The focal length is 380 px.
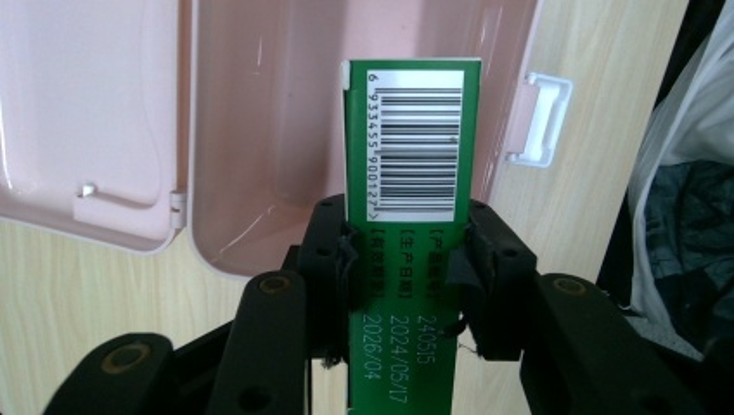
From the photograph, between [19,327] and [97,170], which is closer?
[97,170]

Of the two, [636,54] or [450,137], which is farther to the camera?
[636,54]

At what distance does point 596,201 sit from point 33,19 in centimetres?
41.5

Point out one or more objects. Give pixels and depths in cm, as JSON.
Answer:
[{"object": "flipped-back lid", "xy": [89, 104], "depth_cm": 23.1}, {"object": "white latch", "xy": [539, 116], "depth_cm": 18.8}, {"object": "carton", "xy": [407, 165], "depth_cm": 8.8}]

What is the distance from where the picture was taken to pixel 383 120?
85 mm

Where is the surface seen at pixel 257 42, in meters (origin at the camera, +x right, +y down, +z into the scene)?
(-0.079, -0.121, 0.273)

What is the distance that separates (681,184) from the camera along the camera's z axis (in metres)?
0.357

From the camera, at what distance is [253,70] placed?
0.897ft

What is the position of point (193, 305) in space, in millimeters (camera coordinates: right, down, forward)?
(-169, 97, 367)

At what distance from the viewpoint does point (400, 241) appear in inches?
3.65

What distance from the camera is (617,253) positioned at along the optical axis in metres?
0.372

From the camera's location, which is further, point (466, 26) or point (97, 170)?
point (466, 26)

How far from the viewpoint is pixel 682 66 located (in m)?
0.329

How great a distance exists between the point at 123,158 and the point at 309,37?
0.521 feet

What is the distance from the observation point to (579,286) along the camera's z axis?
7.3 centimetres

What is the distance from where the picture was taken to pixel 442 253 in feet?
0.308

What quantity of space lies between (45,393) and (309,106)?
0.438 metres

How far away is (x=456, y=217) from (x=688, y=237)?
37.2 cm
